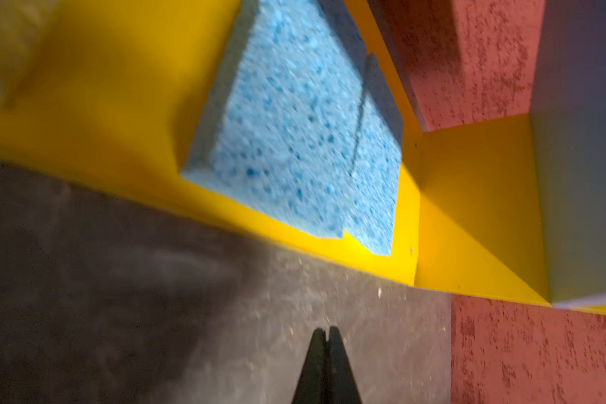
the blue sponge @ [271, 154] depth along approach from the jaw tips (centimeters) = 2
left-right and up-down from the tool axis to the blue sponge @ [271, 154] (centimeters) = 2 left, 6 up
